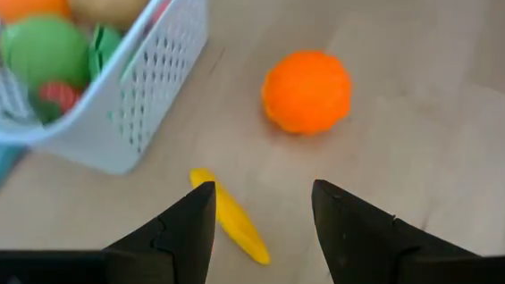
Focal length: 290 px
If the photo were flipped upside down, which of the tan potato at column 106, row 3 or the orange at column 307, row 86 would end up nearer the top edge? the orange
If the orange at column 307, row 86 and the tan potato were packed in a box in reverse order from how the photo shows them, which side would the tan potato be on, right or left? right
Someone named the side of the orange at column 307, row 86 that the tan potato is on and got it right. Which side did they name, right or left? left
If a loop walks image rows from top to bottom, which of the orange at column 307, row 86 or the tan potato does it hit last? the orange
